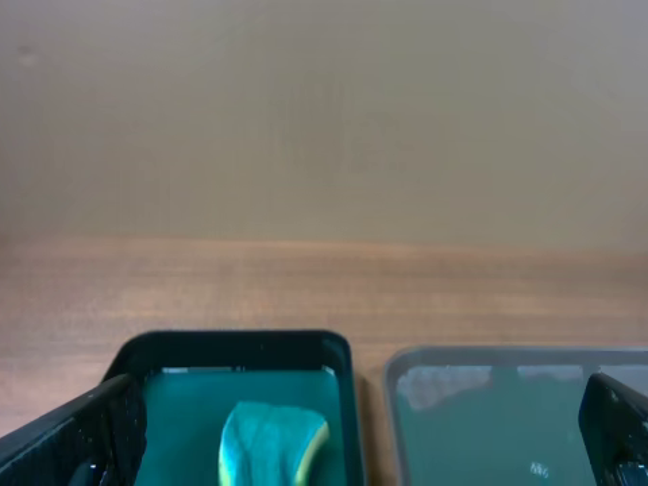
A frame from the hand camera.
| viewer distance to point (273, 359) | 0.390 meters. |
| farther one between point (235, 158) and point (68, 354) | Point (235, 158). |
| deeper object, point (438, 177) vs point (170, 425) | Point (438, 177). |
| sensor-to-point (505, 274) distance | 0.571 meters. |
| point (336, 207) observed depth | 0.621 meters. |
